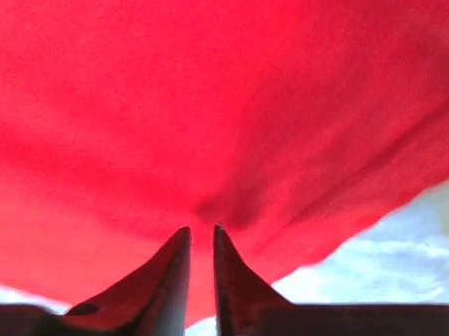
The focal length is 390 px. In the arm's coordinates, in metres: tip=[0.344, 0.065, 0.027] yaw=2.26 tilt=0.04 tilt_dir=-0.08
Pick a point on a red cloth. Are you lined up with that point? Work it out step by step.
Red cloth: at (90, 103)
Where the gripper would land: (202, 206)
Gap right in the image ~ -0.033 m
Gap up in the image ~ 0.052 m
Image right, in the arm's axes = (cos(yaw), sin(yaw)) = (cos(2.26), sin(2.26)) = (-0.636, 0.772)
Image up, in the arm's axes = (-sin(yaw), cos(yaw)) = (-0.772, -0.636)
Move = gap right * image right + gap up * image up = -0.033 * (-0.636, 0.772) + 0.052 * (-0.772, -0.636) = (-0.019, -0.059) m
Target = tip + move = (0.344, 0.065) + (-0.019, -0.059) = (0.325, 0.006) m
Distance to move = sqrt((-0.019)**2 + (-0.059)**2) = 0.062 m
Lined up (within 0.02 m)? 0.062 >= 0.02, so no
